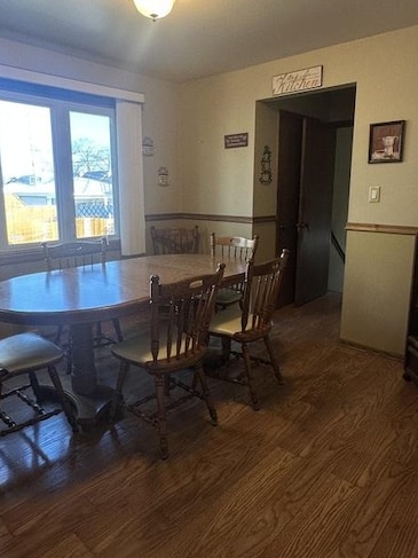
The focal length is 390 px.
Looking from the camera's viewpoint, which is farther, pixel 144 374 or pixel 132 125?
pixel 132 125

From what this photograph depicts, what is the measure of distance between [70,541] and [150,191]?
3.19m

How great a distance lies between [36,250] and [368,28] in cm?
299

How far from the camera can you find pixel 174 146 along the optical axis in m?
4.21

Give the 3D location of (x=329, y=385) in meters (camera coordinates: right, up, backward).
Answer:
(0.77, -0.68, -2.58)

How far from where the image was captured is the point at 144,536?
1478mm

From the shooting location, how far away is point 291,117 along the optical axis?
389cm

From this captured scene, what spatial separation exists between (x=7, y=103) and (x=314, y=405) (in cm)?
309

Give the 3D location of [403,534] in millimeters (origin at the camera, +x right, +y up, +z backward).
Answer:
(710, -929, -1500)

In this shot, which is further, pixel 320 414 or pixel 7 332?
pixel 7 332

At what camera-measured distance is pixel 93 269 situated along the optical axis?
2.60m

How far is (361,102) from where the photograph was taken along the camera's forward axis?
9.54 feet

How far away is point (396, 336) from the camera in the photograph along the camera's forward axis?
2989mm

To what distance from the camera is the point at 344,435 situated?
206cm

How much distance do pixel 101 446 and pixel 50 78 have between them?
2.73 m

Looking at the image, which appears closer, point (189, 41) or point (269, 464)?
point (269, 464)

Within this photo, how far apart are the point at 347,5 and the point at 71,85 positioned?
2.15m

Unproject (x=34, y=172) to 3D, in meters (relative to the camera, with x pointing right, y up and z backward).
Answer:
(-1.45, 0.89, -3.18)

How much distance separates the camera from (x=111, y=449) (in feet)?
6.43

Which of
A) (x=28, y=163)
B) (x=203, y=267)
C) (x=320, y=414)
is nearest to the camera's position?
(x=320, y=414)

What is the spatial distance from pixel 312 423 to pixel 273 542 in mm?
796

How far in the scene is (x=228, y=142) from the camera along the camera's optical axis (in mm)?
3807

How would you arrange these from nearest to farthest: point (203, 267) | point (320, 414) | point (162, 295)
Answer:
point (162, 295) → point (320, 414) → point (203, 267)
